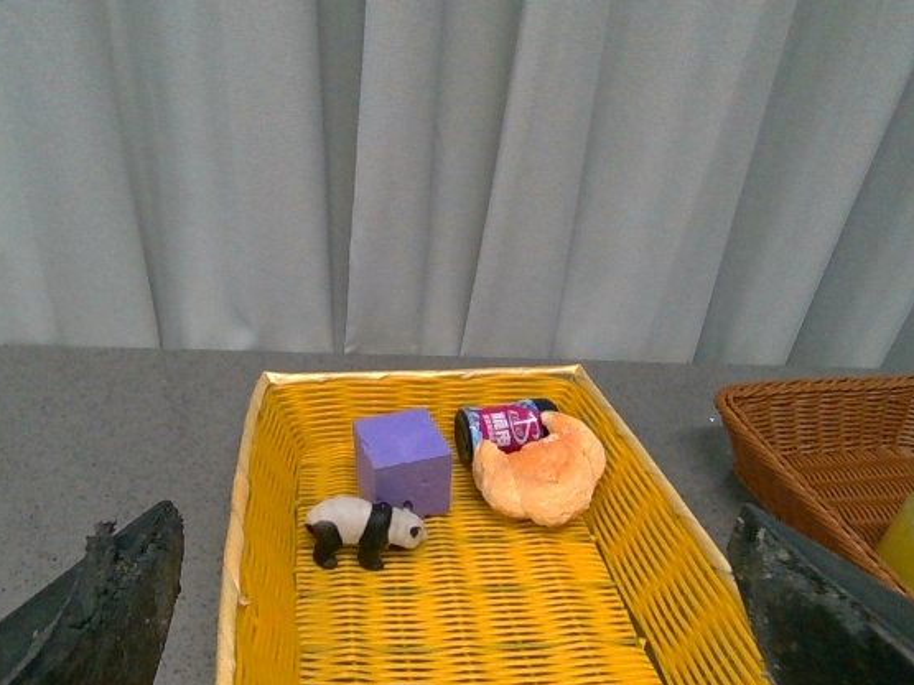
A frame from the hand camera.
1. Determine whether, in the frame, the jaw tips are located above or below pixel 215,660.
above
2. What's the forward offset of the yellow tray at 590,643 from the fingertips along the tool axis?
approx. 0.196 metres
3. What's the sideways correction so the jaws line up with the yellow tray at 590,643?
0.114 metres to the right
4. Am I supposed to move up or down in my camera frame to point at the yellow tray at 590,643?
down
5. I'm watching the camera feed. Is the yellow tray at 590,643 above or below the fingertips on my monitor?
below
